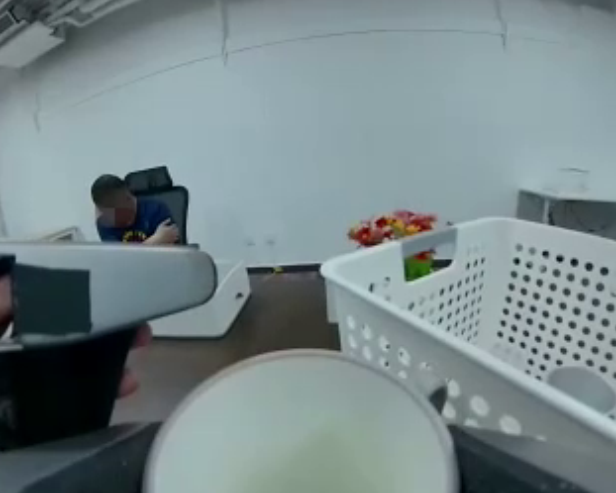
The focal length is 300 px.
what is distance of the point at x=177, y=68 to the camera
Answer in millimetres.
2518 millimetres
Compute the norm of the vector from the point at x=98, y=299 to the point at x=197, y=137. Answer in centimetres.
296.0 centimetres
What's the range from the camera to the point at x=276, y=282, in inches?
28.7 inches
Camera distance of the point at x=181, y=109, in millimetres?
2615 millimetres
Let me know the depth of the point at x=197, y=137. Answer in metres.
2.671 metres
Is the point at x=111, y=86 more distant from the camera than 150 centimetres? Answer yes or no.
yes
